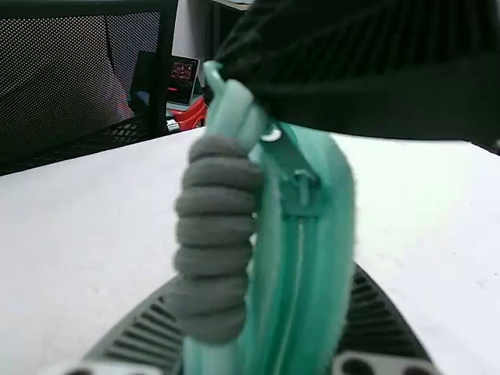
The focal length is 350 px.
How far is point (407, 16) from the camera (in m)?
0.06
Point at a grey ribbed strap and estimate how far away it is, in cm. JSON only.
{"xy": [216, 206], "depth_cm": 6.9}
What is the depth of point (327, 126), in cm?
7.1
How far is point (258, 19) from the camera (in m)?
0.08
